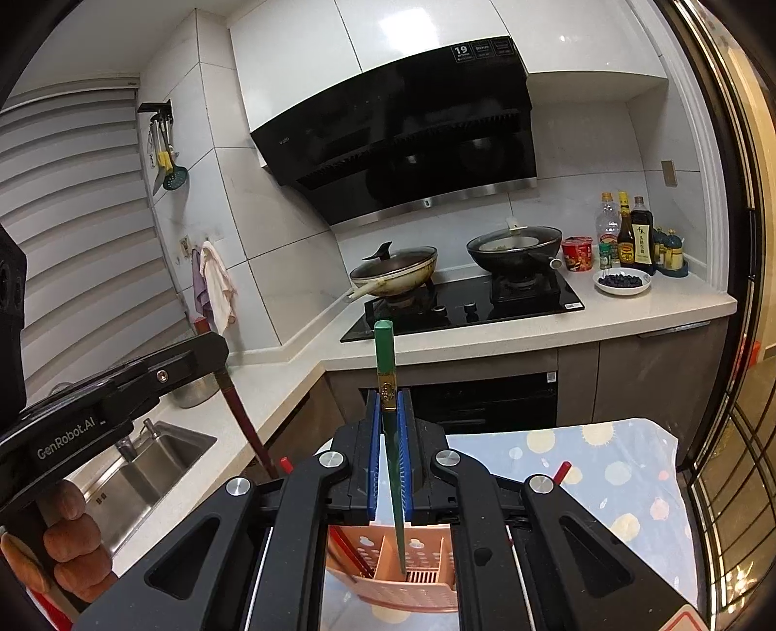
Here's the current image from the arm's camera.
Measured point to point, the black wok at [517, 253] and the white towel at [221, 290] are 0.92 metres apart.
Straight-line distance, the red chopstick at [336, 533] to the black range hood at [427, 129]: 0.97 metres.
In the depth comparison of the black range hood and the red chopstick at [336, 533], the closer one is the red chopstick.
